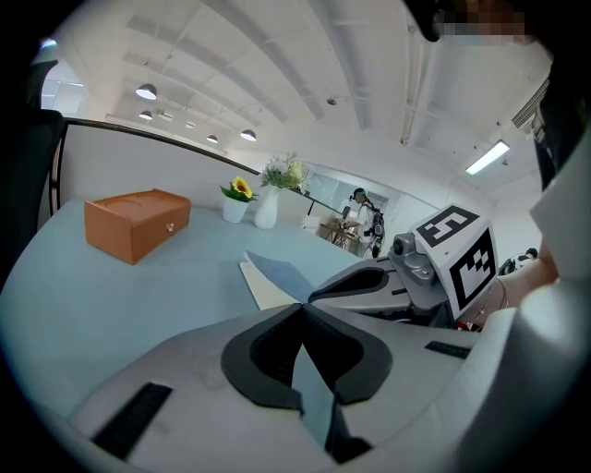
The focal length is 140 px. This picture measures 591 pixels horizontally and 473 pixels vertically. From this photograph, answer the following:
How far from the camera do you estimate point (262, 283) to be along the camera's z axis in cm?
26.1

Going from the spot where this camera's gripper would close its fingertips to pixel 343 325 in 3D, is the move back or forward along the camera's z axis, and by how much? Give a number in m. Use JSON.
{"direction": "back", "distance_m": 0.041}

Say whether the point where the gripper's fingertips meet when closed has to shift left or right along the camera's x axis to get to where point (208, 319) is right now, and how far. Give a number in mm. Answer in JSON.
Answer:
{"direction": "left", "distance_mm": 128}

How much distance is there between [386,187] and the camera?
3075 millimetres

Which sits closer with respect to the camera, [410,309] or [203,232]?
[410,309]

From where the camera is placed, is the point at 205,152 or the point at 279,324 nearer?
the point at 279,324

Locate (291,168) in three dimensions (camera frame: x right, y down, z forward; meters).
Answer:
(-0.030, -0.295, 0.577)

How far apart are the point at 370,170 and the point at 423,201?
1507 mm

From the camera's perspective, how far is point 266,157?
14.946 feet

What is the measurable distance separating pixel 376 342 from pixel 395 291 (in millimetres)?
78

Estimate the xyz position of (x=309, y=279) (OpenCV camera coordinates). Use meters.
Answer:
(0.031, 0.116, 0.357)

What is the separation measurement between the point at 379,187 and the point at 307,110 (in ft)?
9.970

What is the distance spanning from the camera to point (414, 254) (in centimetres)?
11.6

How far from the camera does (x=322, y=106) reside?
2.974 metres

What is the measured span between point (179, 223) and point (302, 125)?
16.736 feet

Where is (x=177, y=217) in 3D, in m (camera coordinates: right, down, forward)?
(-0.299, -0.045, 0.282)

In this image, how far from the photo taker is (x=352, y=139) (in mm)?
3262

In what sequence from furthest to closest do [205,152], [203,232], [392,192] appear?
[392,192] → [205,152] → [203,232]

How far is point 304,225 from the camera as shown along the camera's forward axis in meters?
1.222

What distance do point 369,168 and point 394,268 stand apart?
387.0 cm

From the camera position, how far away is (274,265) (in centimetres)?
34.2

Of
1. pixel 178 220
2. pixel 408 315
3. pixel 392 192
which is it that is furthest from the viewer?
pixel 392 192

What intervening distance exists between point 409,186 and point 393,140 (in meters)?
1.278

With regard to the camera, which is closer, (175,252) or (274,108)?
(175,252)

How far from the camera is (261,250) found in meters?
0.411

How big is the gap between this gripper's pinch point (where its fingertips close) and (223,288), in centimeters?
17.7

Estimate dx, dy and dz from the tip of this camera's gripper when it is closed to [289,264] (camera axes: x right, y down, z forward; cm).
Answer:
(-3.2, 2.7, 27.1)
